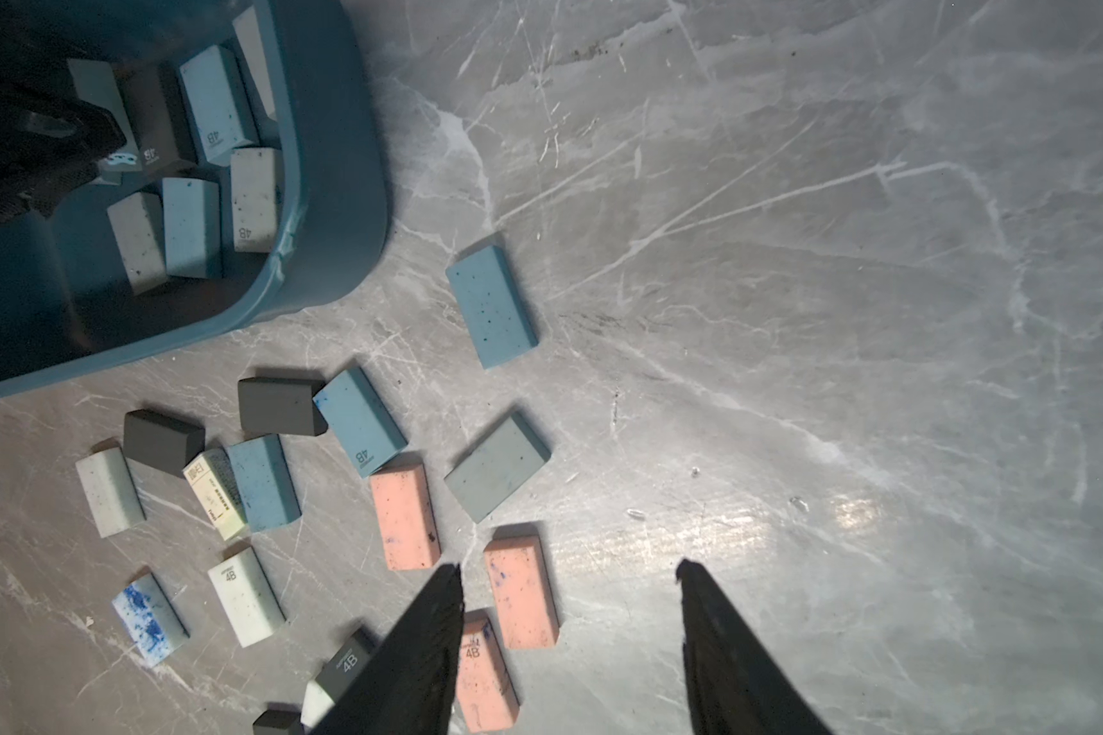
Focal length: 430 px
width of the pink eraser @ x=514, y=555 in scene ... 3 centimeters
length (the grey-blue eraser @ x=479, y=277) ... 4 centimeters
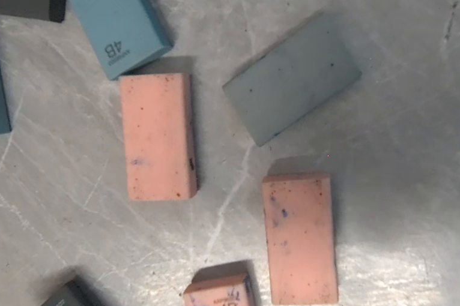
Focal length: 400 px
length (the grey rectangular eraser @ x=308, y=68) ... 4 centimeters
